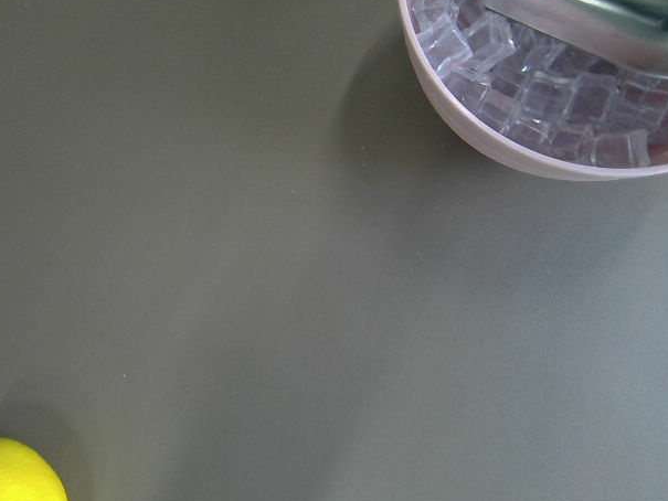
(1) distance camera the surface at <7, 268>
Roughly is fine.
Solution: Approx. 33 cm.
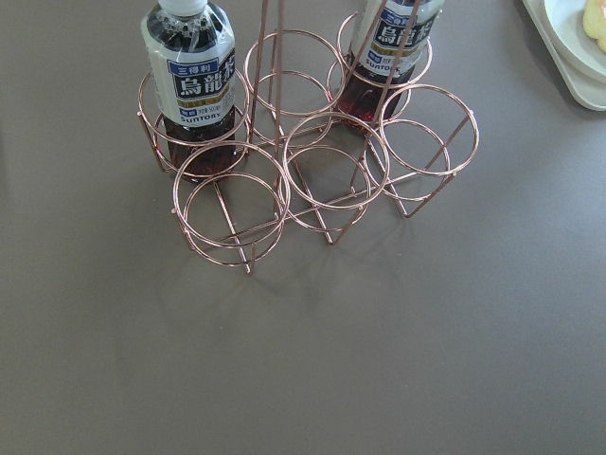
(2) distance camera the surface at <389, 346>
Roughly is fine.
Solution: Approx. 42 cm.
